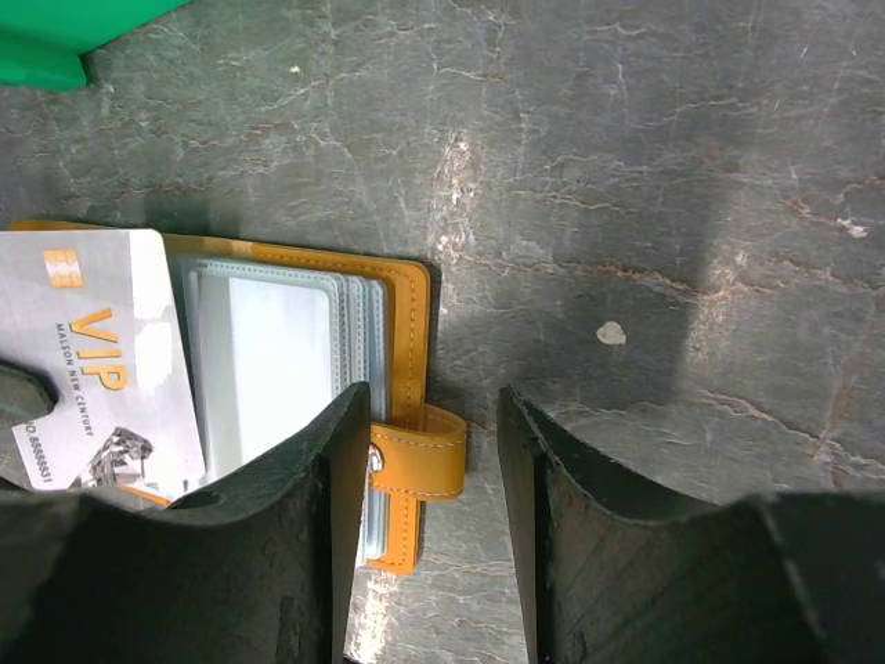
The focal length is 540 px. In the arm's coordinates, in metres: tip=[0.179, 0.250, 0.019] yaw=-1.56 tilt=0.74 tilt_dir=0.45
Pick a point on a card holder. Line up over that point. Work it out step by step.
Card holder: pixel (422, 439)
Spot straight below the gripper: (445, 386)
Error right in the image ~ -0.003 m
Error up in the image ~ -0.012 m
Image right, in the arm's axes = (cos(yaw), sin(yaw)) = (cos(-1.56), sin(-1.56)) = (0.011, -1.000)
Image up, in the arm's axes = (-sin(yaw), cos(yaw)) = (1.000, 0.011)
Move = error right * image right + error up * image up = -0.003 * (0.011, -1.000) + (-0.012) * (1.000, 0.011) = (-0.012, 0.003) m
Goal = tip + move = (0.179, 0.250) + (-0.012, 0.003) = (0.167, 0.253) m
Distance to move = sqrt((-0.012)**2 + 0.003**2) = 0.012 m
Lined up already (within 0.02 m)? 0.012 < 0.02, so yes
